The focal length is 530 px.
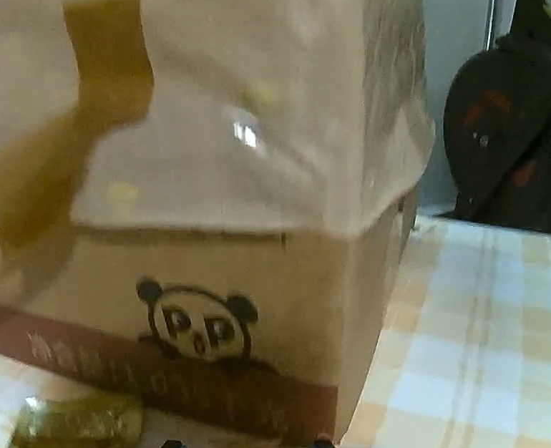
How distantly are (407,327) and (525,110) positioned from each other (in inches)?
40.82

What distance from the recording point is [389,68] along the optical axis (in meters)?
0.159

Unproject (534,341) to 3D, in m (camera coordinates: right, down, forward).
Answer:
(0.131, 0.054, 0.242)

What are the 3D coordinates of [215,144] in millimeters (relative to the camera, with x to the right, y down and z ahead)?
(-16, -22, 147)

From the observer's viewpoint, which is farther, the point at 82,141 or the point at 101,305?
the point at 101,305

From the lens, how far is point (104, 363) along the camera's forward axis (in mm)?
209

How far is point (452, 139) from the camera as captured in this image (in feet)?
4.593

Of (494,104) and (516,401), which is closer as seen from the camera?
(516,401)

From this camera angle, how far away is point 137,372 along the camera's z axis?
0.667 ft

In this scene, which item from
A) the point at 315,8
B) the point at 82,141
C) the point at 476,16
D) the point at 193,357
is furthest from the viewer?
the point at 476,16

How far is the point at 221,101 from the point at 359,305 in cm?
7.8

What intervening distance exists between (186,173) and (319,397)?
8.6 cm

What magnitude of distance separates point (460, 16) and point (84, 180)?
4.885 ft

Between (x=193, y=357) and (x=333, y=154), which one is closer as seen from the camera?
(x=333, y=154)

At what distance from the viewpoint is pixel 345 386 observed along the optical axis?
0.576ft

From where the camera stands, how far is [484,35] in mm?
1436

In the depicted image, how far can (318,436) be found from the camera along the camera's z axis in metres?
0.181

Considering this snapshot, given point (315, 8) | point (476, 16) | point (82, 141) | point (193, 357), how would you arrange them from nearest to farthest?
point (315, 8) < point (82, 141) < point (193, 357) < point (476, 16)

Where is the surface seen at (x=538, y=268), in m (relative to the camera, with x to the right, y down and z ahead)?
(0.168, 0.022, 0.311)

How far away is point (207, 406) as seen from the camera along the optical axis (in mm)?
195

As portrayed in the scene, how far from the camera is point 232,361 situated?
18.0cm

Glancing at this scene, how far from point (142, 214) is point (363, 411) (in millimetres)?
119

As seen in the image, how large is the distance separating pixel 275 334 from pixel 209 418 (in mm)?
56
